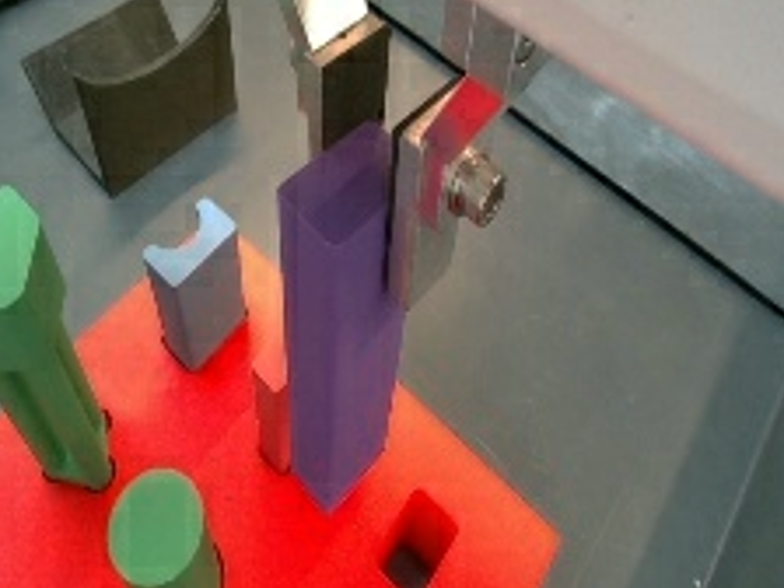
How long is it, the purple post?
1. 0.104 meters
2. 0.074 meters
1.
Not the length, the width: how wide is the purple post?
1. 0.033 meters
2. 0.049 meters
1.
